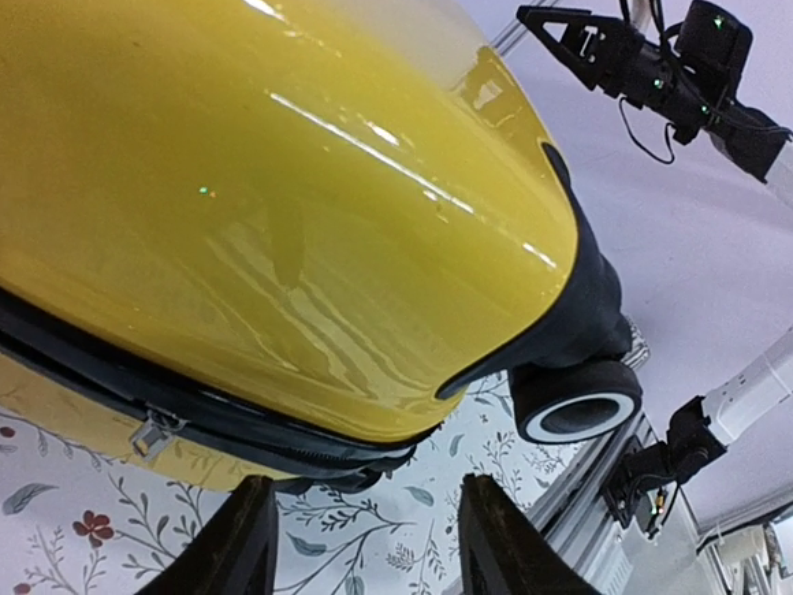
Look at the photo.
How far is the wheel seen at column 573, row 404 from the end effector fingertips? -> 10.7 cm, roughly.
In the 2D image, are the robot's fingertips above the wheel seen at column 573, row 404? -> No.
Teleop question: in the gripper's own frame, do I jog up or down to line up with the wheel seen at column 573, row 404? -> You'd move down.
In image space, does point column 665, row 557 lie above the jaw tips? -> No.
